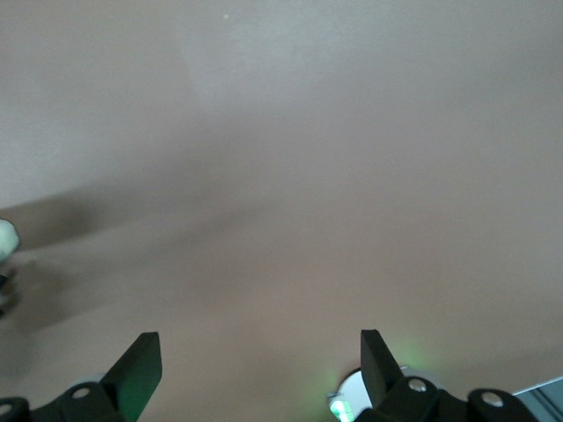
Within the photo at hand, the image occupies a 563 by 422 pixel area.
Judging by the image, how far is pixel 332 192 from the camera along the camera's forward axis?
0.58 m

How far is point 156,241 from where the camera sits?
1.905 feet

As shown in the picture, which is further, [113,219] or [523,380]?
[523,380]

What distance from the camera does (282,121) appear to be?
0.53 meters

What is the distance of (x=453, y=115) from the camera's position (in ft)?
1.82

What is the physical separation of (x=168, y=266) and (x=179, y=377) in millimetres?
259

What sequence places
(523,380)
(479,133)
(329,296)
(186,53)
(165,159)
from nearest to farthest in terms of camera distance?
1. (186,53)
2. (165,159)
3. (479,133)
4. (329,296)
5. (523,380)

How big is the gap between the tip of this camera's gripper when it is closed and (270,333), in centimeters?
54.3

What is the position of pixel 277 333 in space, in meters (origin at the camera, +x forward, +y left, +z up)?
(0.677, 0.012, -0.242)

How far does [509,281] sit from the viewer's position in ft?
2.26

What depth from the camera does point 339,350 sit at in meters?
0.71

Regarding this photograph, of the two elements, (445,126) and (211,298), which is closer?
(445,126)

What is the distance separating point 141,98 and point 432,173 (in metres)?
0.49

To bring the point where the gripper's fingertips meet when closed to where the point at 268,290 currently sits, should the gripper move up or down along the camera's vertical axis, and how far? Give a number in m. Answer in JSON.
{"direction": "down", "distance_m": 0.087}

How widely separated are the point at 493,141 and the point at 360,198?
0.25m

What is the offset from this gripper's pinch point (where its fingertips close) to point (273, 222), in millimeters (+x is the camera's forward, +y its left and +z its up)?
(427, 7, 42)

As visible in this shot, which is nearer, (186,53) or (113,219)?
(186,53)

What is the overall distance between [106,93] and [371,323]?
0.62 m

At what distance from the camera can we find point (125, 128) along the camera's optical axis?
1.678ft

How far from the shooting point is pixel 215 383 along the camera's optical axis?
707 mm

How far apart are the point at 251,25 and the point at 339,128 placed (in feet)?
0.66

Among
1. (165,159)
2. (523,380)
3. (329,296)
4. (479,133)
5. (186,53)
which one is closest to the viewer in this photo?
(186,53)

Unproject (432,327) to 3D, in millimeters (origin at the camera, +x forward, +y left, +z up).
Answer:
(711, -312, -242)

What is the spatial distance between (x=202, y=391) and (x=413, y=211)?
22.19 inches

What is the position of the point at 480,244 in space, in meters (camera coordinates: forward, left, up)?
(0.652, -0.380, -0.063)

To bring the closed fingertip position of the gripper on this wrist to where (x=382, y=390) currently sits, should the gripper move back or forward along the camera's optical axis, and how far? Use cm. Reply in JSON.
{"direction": "back", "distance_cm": 4.7}

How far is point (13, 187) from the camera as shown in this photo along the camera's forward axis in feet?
1.72
